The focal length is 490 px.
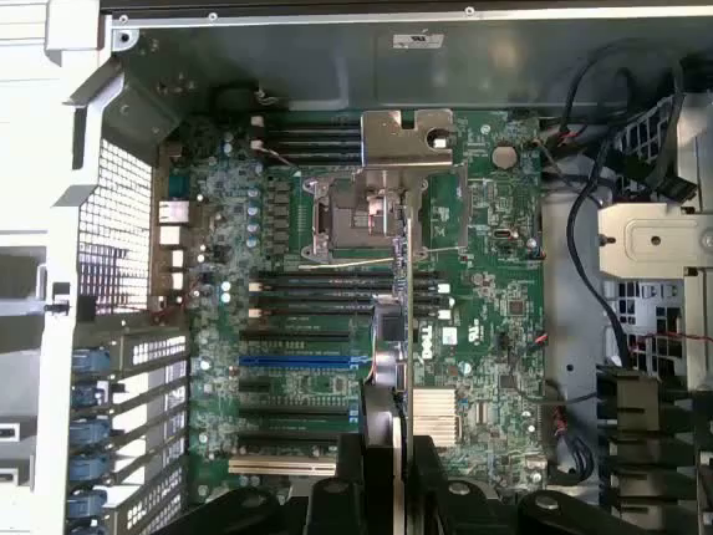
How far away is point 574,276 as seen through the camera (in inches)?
15.48

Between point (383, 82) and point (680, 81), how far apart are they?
189mm

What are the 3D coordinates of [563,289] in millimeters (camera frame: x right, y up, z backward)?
(165, -17, -393)

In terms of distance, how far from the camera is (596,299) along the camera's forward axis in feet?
1.28

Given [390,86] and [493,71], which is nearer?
[493,71]

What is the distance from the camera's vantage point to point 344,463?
113 millimetres

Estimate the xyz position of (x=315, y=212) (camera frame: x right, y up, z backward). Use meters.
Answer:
(-0.034, 0.045, -0.399)

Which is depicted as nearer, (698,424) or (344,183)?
(698,424)

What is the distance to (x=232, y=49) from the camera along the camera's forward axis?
0.977 feet

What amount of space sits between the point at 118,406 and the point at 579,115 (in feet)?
1.30

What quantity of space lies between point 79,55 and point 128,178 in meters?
0.09

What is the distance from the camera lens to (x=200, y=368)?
1.312 feet

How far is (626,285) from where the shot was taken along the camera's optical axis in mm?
372

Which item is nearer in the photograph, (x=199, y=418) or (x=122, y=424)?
(x=122, y=424)

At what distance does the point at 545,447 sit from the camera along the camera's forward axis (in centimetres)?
38.0

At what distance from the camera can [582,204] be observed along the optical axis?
378 mm

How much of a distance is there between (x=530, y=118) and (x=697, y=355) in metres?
0.21

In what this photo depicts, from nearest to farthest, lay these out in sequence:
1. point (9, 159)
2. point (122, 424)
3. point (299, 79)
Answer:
1. point (122, 424)
2. point (299, 79)
3. point (9, 159)

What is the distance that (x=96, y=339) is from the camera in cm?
28.3

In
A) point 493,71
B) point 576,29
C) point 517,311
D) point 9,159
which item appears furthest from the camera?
point 9,159

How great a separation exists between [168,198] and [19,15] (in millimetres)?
258

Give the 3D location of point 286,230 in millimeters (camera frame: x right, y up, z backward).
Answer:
(-57, 30, -400)

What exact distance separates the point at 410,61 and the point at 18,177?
0.37m
